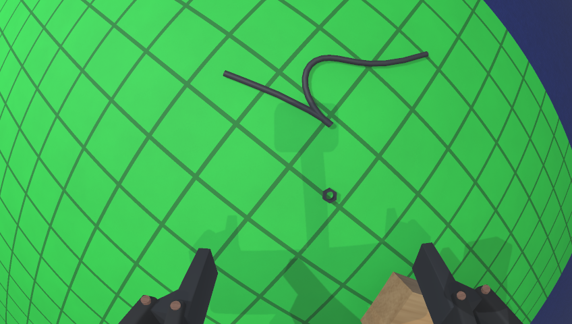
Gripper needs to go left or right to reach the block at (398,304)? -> right
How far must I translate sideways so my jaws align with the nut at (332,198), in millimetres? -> right: 15 millimetres
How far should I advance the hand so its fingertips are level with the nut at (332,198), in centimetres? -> 6.8 centimetres
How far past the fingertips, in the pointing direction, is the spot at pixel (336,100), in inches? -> 3.9 inches
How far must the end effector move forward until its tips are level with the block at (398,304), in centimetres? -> 1.5 centimetres
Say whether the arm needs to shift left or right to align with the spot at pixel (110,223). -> left
